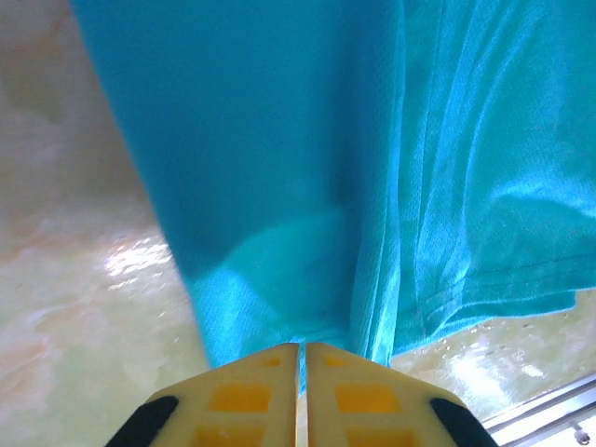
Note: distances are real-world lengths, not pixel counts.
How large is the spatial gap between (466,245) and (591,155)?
6.7 cm

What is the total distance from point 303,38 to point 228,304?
0.091 m

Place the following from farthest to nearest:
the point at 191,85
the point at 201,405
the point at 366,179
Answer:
the point at 366,179 > the point at 191,85 > the point at 201,405

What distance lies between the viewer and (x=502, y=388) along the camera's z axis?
0.231 m

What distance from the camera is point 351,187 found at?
128mm

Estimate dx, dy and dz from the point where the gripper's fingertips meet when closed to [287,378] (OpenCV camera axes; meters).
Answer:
(-0.003, 0.000, -0.025)

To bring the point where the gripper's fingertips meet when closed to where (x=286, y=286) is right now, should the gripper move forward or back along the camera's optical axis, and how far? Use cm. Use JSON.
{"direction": "forward", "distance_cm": 4.3}

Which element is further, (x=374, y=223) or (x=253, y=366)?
(x=374, y=223)

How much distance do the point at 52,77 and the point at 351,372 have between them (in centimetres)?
10.3

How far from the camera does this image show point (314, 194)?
4.99 inches

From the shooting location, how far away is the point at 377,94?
0.113 metres

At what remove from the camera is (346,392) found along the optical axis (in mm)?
70

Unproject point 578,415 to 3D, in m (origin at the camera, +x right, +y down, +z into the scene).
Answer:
(0.220, 0.151, 0.284)

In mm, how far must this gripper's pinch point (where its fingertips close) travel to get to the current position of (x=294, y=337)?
55

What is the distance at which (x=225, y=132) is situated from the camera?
111mm

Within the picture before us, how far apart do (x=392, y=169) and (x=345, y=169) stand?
0.64 inches

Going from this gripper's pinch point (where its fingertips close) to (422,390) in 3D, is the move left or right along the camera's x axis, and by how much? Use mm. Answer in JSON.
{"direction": "right", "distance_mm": 22}

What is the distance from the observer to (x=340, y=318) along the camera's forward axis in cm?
14.8

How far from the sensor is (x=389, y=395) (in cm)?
6.8

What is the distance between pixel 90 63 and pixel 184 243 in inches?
2.27

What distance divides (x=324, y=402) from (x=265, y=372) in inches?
0.62

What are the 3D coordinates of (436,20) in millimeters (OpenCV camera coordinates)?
(43, -63, 112)

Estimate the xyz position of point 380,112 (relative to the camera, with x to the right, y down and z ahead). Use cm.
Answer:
(2.6, -3.5, 11.5)

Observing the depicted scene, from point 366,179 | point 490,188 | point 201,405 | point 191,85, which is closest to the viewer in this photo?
point 201,405

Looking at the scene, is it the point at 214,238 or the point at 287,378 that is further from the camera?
the point at 214,238

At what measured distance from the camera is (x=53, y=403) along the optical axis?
13.4cm

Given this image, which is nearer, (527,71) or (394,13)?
(394,13)
